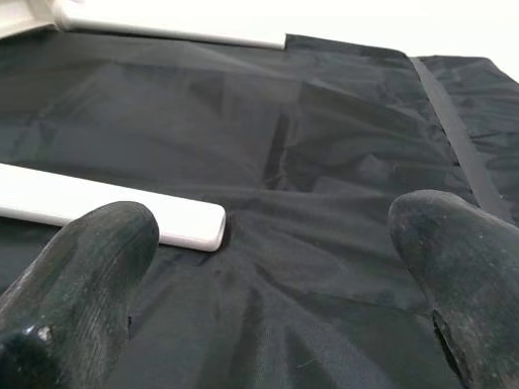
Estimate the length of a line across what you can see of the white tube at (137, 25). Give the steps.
Actual size ≈ 37.0 cm
Endpoints: (54, 12), (283, 48)
Size in pixels = sqrt((283 - 54)^2 + (48 - 12)^2) = 232 px
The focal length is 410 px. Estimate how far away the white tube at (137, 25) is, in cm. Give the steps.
Distance = focal length * actual size / size in pixels = 410 * 37.0 / 232 = 65.4 cm
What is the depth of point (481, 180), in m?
0.326
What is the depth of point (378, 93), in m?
0.464
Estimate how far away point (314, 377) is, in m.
0.175
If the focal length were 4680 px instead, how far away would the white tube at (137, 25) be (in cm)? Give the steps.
Distance = focal length * actual size / size in pixels = 4680 * 37.0 / 232 = 746.4 cm
